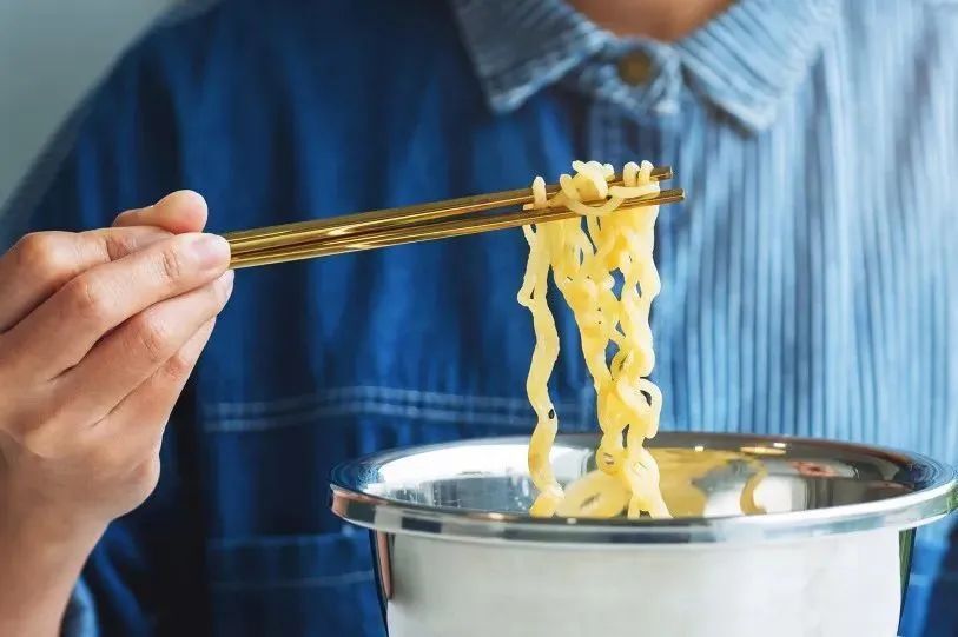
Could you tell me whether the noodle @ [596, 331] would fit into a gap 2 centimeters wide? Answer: no
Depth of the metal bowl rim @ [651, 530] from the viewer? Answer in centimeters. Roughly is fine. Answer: 50 centimeters
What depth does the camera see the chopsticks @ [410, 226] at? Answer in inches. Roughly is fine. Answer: 24 inches
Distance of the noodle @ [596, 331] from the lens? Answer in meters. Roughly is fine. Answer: 0.66 meters
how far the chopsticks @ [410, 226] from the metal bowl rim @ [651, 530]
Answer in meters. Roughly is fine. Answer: 0.16 meters
